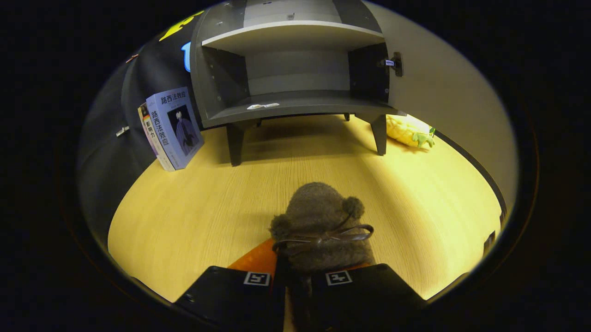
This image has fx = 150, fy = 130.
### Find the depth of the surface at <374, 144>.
I'd estimate 0.402 metres.

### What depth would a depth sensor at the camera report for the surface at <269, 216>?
Approximately 0.221 metres.

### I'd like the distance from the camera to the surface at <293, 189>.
Depth: 0.270 metres.

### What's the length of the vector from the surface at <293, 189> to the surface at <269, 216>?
roughly 0.075 metres

